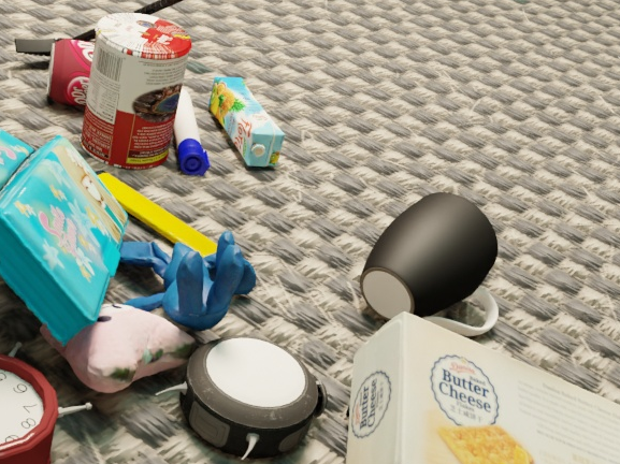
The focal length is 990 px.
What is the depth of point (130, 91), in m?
0.86
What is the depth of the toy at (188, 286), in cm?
71.7
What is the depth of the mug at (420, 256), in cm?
79.9
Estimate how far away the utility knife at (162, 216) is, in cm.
83.5
